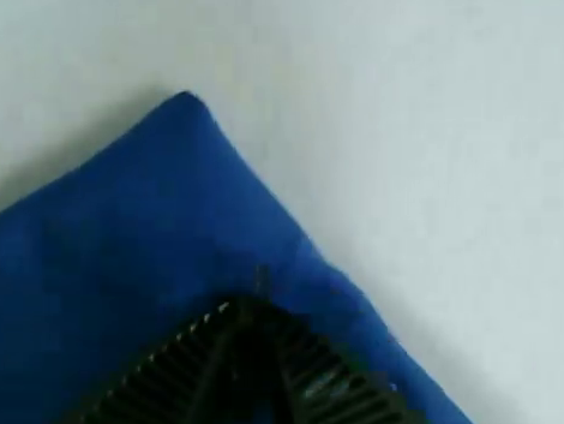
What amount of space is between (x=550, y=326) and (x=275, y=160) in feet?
0.295

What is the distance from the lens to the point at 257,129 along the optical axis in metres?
0.144

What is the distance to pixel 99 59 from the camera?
13.8cm

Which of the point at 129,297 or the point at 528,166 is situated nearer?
the point at 129,297

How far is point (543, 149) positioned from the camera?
0.155 meters

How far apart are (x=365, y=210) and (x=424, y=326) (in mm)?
35

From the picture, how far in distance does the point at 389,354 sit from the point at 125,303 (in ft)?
0.218

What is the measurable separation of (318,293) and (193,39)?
7.3cm

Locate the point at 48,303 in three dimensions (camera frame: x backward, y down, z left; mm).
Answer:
(-126, 21, 55)

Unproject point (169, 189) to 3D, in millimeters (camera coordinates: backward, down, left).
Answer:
(-129, -5, 27)

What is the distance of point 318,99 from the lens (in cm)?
14.7

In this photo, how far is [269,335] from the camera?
0.115 metres

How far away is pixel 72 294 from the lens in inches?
5.01

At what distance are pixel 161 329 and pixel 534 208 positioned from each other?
107 mm

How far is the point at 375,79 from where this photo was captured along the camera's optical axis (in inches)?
5.88

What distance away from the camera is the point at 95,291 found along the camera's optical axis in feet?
0.420

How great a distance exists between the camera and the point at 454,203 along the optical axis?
150mm

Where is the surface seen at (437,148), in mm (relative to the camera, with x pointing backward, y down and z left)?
(-150, -18, -43)

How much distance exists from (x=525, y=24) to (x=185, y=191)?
10.8 cm

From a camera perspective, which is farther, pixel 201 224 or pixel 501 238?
pixel 501 238

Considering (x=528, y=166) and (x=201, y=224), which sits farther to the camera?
(x=528, y=166)
